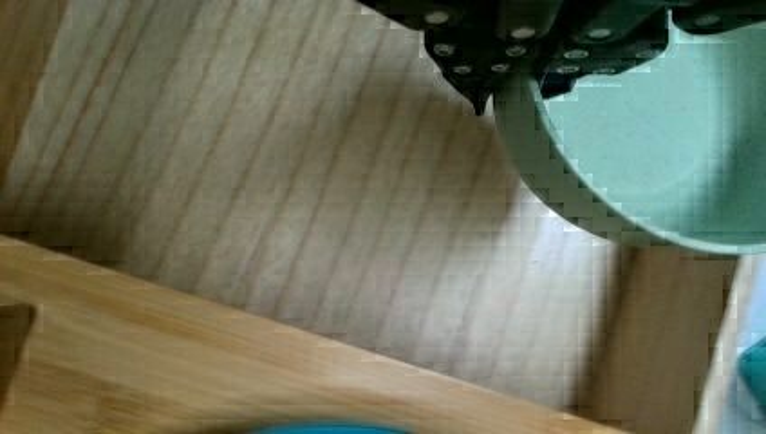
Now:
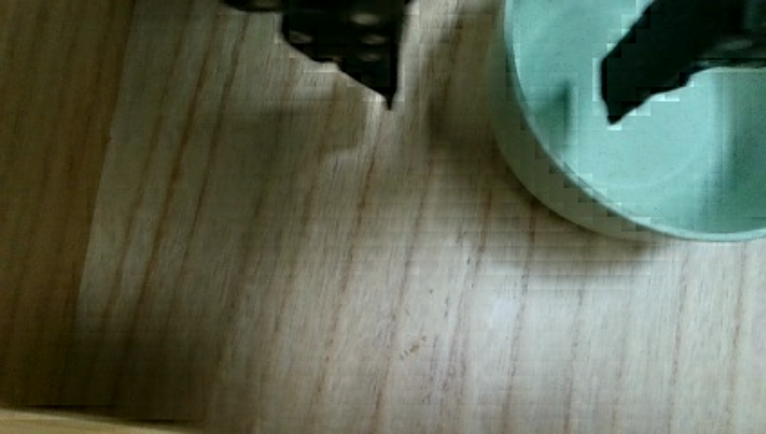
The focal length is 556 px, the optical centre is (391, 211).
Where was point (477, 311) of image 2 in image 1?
[273, 236]
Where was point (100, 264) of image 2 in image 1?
[25, 157]
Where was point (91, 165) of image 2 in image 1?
[28, 91]
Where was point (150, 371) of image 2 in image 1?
[48, 233]
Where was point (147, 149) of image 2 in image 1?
[69, 86]
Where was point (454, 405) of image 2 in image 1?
[245, 291]
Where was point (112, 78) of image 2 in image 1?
[52, 34]
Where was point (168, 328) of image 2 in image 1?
[64, 207]
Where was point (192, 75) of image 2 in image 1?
[109, 41]
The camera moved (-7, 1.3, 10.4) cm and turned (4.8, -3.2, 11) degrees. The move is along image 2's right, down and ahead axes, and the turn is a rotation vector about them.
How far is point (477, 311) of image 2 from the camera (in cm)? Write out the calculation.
Same point in image 1: (273, 236)
Lens distortion: small
Corrected for the turn = (273, 236) rotated by (-4.8, 3.2, -11) degrees = (315, 301)
Disparity in x = 315 − 477 = -162 px
Pixels from centre = 315 − 391 = -76 px
Depth = (focal length × move right − pixels from centre × move ahead) / disparity = (556 × (-7) − (-76) × 10.4) / (-162) = (-3892 − (-790.4)) / (-162) = -3101.6 / (-162) = 19.1 cm
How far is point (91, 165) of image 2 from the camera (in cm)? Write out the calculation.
Same point in image 1: (28, 91)
Lens distortion: small
Corrected for the turn = (28, 91) rotated by (-4.8, 3.2, -11) degrees = (63, 207)
Disparity in y = 207 − 165 = 42 px
Pixels from centre = 207 − 211 = -4 px
Depth = (focal length × move down − pixels from centre × move ahead) / disparity = (556 × 1.3 − (-4) × 10.4) / 42 = (722.8 − (-41.6)) / 42 = 764.4 / 42 = 18.2 cm
